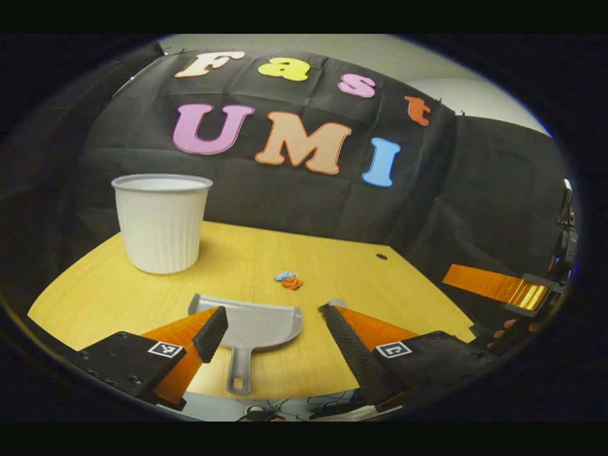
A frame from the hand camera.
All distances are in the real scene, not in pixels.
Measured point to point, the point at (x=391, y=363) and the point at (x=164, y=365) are 3 in apart.
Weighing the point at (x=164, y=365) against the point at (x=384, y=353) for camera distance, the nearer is the point at (x=164, y=365).
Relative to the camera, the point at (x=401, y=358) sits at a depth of 2 in.
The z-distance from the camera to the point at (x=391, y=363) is 2 in.
